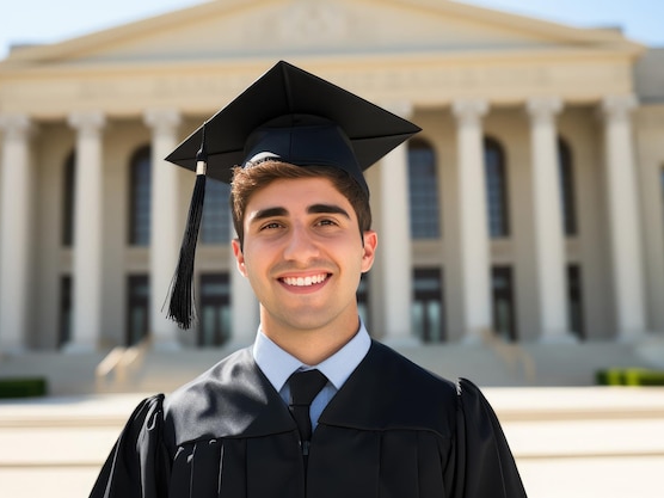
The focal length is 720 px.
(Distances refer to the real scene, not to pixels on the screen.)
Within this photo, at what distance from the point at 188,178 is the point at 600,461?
28311 mm

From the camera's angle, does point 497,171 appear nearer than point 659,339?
No

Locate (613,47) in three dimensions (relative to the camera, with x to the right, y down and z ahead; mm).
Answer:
(11234, -8061, 28846)

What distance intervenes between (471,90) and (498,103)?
128cm

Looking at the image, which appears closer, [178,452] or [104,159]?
[178,452]

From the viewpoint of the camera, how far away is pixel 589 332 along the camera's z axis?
1233 inches

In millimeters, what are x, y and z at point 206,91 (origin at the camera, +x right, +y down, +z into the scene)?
(-5122, -6409, 29496)

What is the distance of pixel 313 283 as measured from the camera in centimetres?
226

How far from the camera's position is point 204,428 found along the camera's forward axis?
2.32 m

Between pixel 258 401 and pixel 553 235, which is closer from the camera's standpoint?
pixel 258 401

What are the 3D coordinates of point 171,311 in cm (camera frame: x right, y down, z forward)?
(-63, 24, 283)

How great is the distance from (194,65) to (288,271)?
2867 centimetres

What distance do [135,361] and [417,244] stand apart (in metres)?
13.8

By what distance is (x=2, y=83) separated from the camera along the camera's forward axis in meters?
29.9

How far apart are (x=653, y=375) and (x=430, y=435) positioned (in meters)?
19.6

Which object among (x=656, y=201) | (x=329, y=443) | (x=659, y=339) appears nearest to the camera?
(x=329, y=443)

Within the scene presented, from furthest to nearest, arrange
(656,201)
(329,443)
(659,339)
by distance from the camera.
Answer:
(656,201) → (659,339) → (329,443)

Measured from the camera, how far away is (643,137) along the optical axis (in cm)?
3170

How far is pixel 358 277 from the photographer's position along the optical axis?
2361 millimetres

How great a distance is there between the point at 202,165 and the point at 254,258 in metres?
0.69

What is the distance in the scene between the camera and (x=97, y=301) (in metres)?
28.9

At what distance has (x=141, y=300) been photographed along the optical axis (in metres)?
32.9

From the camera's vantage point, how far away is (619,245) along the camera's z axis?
28.5 metres
